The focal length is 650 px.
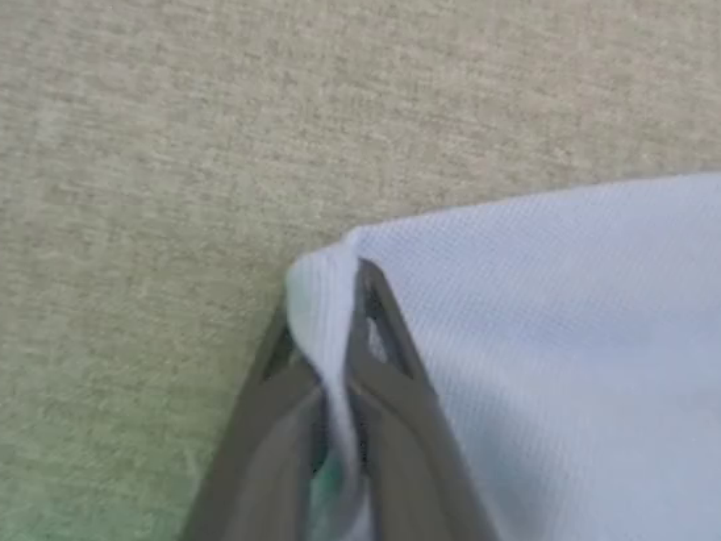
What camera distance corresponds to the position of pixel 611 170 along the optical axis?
119mm

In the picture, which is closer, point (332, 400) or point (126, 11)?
point (332, 400)

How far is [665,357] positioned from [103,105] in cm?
10.6

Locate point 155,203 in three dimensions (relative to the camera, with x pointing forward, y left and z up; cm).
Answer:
(10.2, 3.3, 1.1)

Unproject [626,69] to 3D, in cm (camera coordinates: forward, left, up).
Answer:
(12.5, -5.2, 3.9)

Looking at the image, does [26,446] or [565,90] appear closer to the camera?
[26,446]

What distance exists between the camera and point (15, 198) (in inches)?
3.86

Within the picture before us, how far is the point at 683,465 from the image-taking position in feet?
0.360

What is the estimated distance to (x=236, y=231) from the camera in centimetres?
10.4

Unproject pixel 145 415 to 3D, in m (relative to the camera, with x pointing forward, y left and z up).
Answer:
(0.096, 0.033, -0.022)

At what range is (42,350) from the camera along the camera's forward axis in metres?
0.095

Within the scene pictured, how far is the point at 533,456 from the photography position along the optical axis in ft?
0.339

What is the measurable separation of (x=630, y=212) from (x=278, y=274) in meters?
0.063

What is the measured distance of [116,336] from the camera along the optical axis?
0.097 m

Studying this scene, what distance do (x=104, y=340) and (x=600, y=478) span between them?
8.0cm

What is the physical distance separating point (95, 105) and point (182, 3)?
25 mm

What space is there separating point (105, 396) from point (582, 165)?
9.0 cm

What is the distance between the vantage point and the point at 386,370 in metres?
0.080

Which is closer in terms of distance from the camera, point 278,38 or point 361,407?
point 361,407

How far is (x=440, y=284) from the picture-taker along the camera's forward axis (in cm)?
10.6

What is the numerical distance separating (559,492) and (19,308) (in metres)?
0.088
